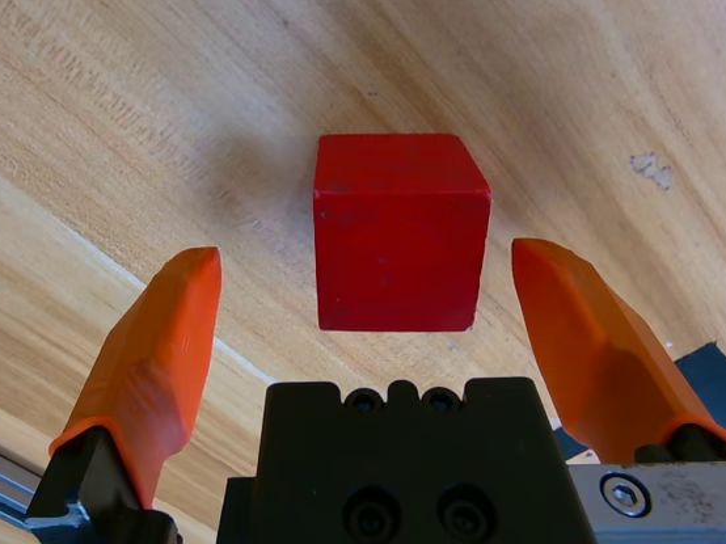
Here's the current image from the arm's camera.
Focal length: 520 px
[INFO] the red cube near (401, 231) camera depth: 4.6 inches
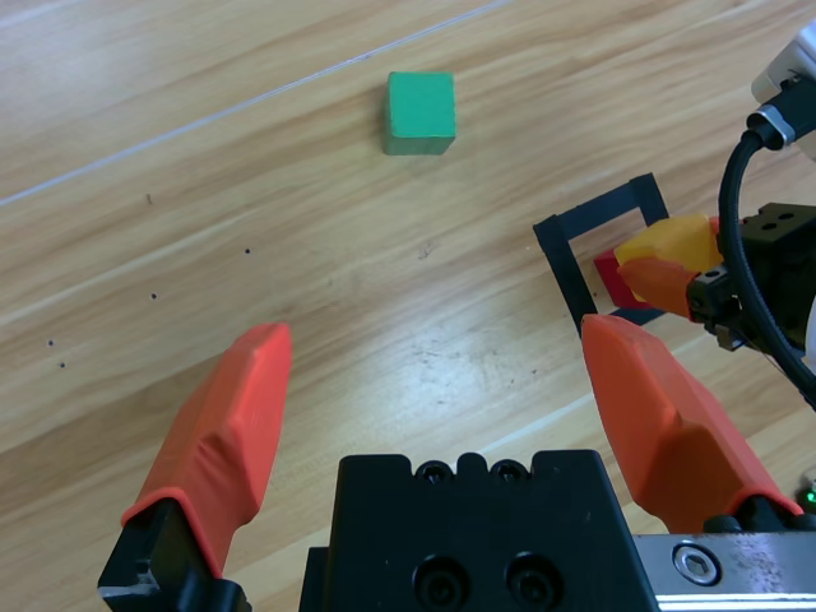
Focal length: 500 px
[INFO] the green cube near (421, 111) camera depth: 12.0 inches
